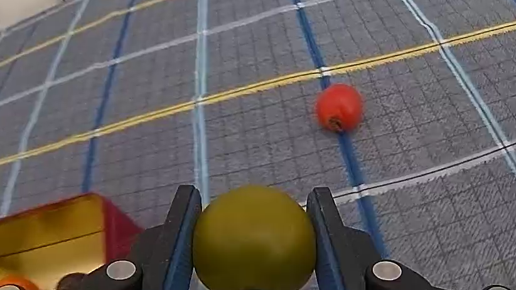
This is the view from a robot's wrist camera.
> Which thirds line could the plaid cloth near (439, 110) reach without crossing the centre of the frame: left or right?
right
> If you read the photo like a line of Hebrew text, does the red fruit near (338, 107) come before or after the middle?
before
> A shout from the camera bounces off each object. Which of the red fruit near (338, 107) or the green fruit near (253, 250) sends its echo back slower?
the red fruit
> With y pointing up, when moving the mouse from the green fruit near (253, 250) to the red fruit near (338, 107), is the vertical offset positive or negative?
positive
